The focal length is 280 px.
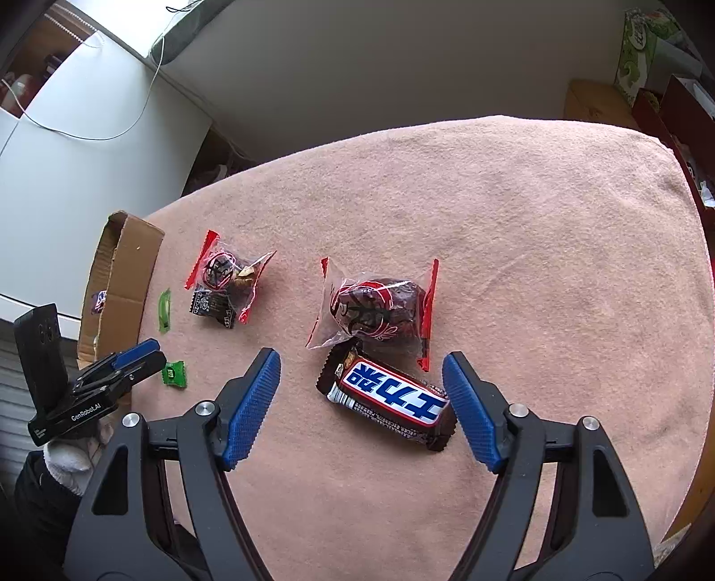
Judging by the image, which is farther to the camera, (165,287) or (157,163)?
(157,163)

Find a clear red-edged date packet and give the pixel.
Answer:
(375, 309)

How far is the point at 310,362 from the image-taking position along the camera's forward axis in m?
0.167

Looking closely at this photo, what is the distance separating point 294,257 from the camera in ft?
0.630

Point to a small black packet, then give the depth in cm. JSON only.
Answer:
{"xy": [213, 307], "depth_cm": 20.2}

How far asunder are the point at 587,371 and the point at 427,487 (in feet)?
0.349

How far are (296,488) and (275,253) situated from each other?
17.2 centimetres

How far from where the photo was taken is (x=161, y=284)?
0.265 meters

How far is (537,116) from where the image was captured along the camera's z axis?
1.696 feet

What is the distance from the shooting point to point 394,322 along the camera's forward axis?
4.87 inches

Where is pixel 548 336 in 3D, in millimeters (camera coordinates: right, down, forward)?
(98, 28, 117)

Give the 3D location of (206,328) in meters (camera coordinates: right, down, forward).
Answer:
(-0.134, 0.041, 0.213)

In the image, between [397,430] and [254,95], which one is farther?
[254,95]

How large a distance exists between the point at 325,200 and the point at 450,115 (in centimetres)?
60.7

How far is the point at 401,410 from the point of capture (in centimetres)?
12.0

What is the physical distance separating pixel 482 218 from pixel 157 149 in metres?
0.711

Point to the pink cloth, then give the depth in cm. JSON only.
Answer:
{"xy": [513, 233], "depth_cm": 13.7}

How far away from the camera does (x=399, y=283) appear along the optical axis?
129 millimetres

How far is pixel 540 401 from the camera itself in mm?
109

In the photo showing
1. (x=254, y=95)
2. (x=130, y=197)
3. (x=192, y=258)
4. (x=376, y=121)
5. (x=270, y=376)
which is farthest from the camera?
(x=376, y=121)
